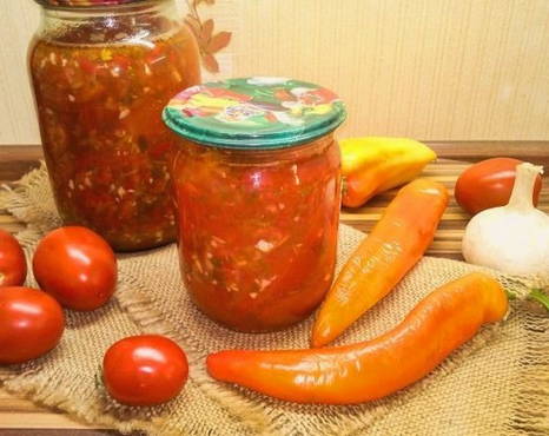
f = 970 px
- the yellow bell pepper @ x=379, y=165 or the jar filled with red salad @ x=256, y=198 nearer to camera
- the jar filled with red salad
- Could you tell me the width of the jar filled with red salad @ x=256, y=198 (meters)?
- approximately 0.079 m
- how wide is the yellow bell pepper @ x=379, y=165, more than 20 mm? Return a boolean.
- true
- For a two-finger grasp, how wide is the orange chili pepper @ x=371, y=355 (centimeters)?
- approximately 2.8 cm
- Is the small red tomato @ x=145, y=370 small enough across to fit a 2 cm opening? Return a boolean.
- false
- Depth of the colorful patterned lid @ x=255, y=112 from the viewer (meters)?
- approximately 0.462 m
